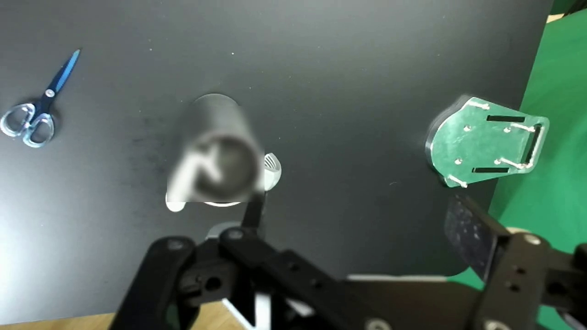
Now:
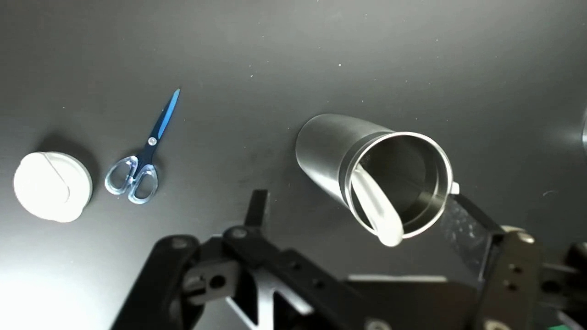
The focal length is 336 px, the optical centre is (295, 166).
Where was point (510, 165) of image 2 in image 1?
[366, 157]
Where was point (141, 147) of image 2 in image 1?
[38, 97]
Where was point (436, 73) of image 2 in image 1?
[316, 74]
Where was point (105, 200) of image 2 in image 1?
[2, 139]
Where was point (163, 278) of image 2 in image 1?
on the gripper
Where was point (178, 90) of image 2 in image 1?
[78, 50]
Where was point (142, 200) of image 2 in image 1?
[37, 145]
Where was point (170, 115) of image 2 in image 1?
[69, 72]
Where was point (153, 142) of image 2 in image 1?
[51, 94]
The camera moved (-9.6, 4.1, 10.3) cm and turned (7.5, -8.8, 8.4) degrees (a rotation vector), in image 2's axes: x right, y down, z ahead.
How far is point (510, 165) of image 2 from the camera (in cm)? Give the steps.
Match in image 1: (366, 157)
Lens distortion: small
Corrected for the turn = (366, 157) rotated by (-7.5, 8.8, -8.4) degrees = (423, 187)
Disparity in x = 423 - 510 = -87 px
Pixels from centre = 423 - 295 = 128 px
Depth = (focal length * move right - pixels from centre * move ahead) / disparity = (336 * (-9.6) - 128 * 10.3) / (-87) = (-3225.6 - 1318.4) / (-87) = -4544 / (-87) = 52.2 cm
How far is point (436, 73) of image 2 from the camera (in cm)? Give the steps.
Match in image 1: (316, 74)
Lens distortion: small
Corrected for the turn = (316, 74) rotated by (-7.5, 8.8, -8.4) degrees = (357, 113)
Disparity in x = 357 - 436 = -79 px
Pixels from centre = 357 - 295 = 62 px
Depth = (focal length * move right - pixels from centre * move ahead) / disparity = (336 * (-9.6) - 62 * 10.3) / (-79) = (-3225.6 - 638.6) / (-79) = -3864.2 / (-79) = 48.9 cm
